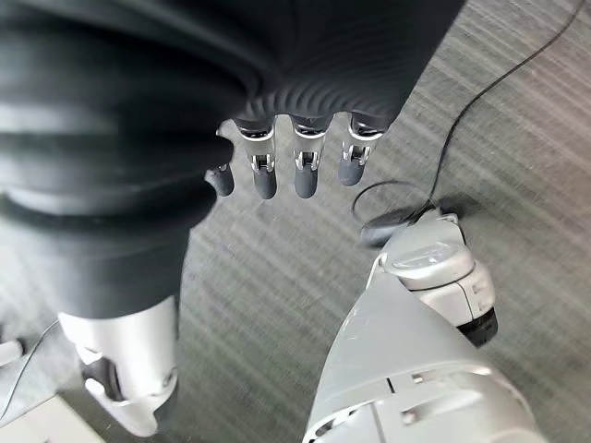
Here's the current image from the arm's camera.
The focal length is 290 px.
How far into the scene is the spot at x=253, y=139, counting from the camera? -> ~144 mm
Please report the distance between the lens and the spot at x=267, y=347. -> ~722 mm
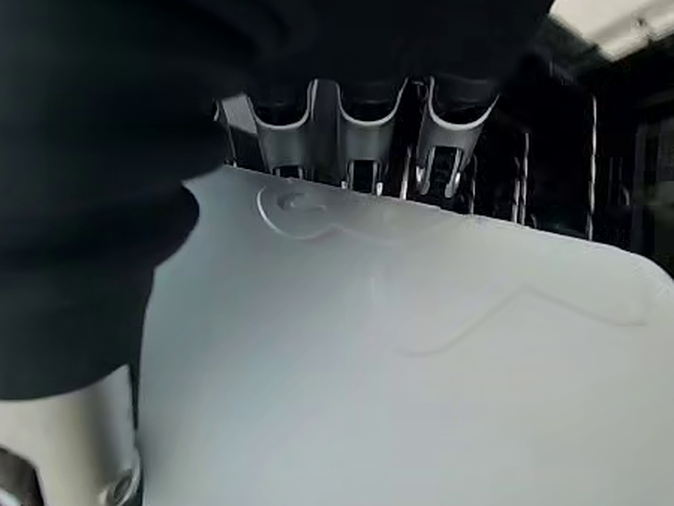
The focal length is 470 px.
How far into the scene is the spot at x=444, y=434, counting from the camera? -> ~94 mm
Please report the distance between the lens and the spot at x=390, y=388. -> ~93 mm
